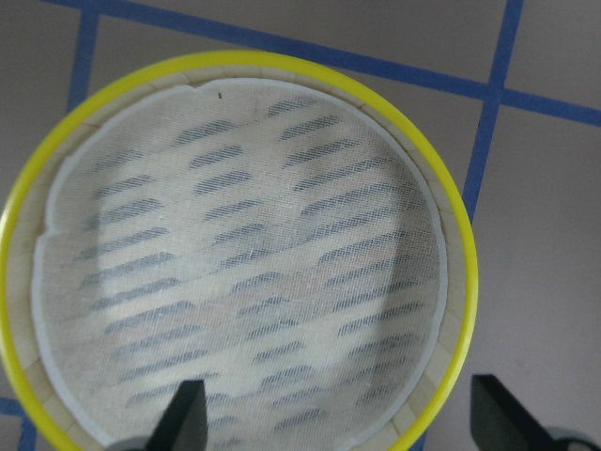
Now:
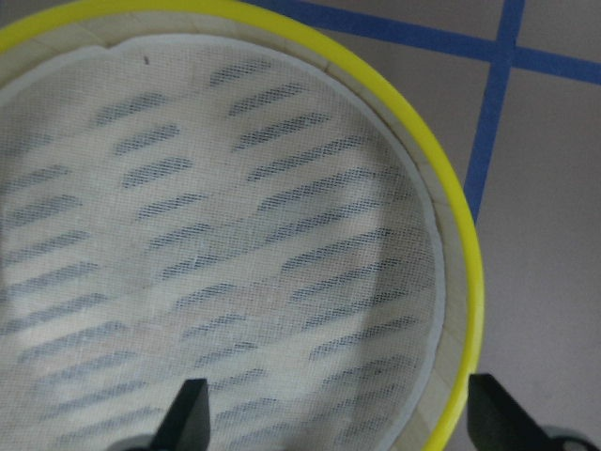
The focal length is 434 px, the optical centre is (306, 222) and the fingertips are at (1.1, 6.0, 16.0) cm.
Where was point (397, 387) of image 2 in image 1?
[408, 358]
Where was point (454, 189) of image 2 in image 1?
[456, 200]
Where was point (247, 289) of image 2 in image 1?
[291, 277]
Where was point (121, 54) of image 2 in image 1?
[201, 91]
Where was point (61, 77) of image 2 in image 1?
[154, 107]
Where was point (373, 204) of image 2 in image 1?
[391, 211]
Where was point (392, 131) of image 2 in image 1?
[410, 155]
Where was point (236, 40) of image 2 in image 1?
[291, 84]
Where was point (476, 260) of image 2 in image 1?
[474, 255]
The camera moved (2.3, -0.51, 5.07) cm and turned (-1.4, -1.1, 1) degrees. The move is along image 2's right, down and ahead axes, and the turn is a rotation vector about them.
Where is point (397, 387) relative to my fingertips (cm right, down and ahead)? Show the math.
Same point in image 1: (408, 358)
Lens distortion: small
Without the rotation = (408, 358) rotated by (1.4, 1.1, -1) degrees = (418, 345)
Shift in y = 345 − 387 = -42 px
Pixels from centre = 345 − 222 = 123 px
Depth = (focal length × move down − pixels from centre × move ahead) / shift = (434 × (-0.51) − 123 × 5.07) / (-42) = (-221.34 − 623.61) / (-42) = -844.95 / (-42) = 20.1 cm
Right of the camera = (x − centre x) × depth / focal length = (397 − 306) × 20.1 / 434 = 4.2 cm
Down from the camera = (y − centre y) × depth / focal length = (387 − 222) × 20.1 / 434 = 7.6 cm
From the fingertips = (right, down, depth) − fingertips = (4.2, 7.6, 20.1) − (1.1, 6.0, 16.0) = (3.1, 1.6, 4.1) cm
Would closing now pinch that exact spot? no
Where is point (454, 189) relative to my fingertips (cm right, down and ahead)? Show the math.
Same point in image 1: (456, 200)
Lens distortion: small, but the shift is too small to rely on once the turn is undone
Depth ≈ 15.2 cm
Right of the camera = (x − centre x) × depth / focal length = (454 − 306) × 15.2 / 434 = 5.2 cm
Down from the camera = (y − centre y) × depth / focal length = (189 − 222) × 15.2 / 434 = -1.2 cm
From the fingertips = (right, down, depth) − fingertips = (5.2, -1.2, 15.2) − (1.1, 6.0, 16.0) = (4.1, -7.2, -0.8) cm
Would closing now pinch that exact spot? no
